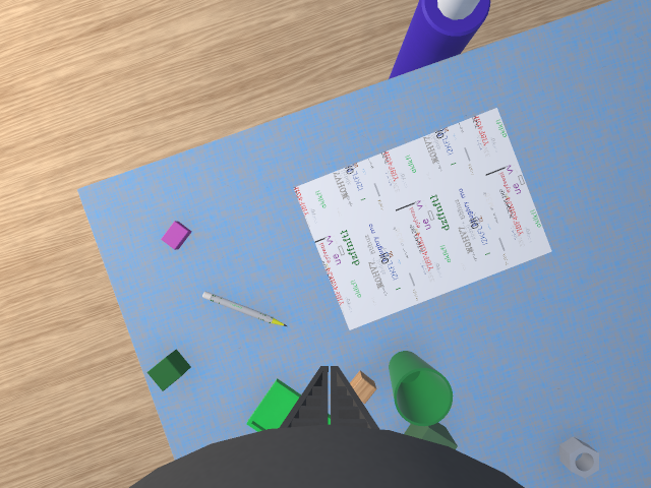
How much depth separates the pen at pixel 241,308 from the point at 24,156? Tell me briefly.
74.4 cm more distance.
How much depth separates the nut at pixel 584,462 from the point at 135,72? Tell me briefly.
73.4 cm more distance.
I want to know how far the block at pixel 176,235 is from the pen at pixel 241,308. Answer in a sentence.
It's about 13.0 cm.
